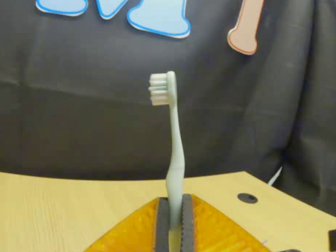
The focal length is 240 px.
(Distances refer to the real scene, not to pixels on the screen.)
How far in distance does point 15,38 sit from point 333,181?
1228 mm

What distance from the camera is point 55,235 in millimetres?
332

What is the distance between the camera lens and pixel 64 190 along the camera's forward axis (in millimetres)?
481

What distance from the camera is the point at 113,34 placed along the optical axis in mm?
574

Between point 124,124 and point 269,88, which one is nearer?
point 124,124

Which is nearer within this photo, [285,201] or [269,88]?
[285,201]

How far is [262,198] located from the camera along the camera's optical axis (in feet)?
2.093

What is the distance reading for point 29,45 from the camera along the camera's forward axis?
475 mm

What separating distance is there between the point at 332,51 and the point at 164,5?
0.777 metres

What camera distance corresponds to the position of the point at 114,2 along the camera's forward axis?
53.5 centimetres

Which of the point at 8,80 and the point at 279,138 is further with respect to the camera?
the point at 279,138

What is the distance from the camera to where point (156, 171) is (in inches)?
30.68

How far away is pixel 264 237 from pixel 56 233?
1.365 feet

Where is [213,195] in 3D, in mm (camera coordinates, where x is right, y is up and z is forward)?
(124, -223, 624)

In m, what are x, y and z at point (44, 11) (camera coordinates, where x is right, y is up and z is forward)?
(-0.316, 0.311, 0.461)

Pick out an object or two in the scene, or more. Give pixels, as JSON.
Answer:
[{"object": "pale toothbrush", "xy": [174, 151]}]

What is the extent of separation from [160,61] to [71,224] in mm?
533

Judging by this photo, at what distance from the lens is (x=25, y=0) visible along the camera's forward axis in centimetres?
42.5
